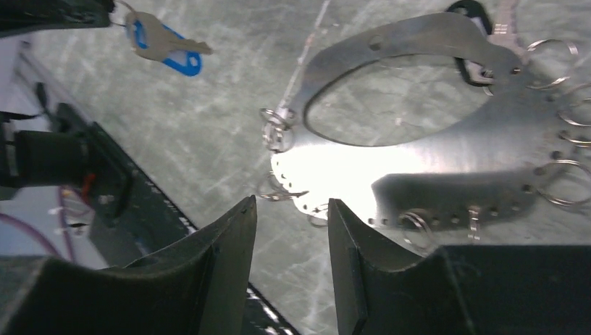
Find the distance between the point at (94,170) and the camera. In cm, please.

37.2

quick q: the point at (274,143) farther from cam than the point at (125,59)?

No.

Tell me how far into the scene the point at (366,323) sits, measured from the camera. In cm, please.

6.3

In three-dimensional space, how far apart are the point at (378,179) and the point at (416,234) in cm?

3.9

Need to know the nearer one: the point at (416,234) or the point at (243,258).

point at (243,258)

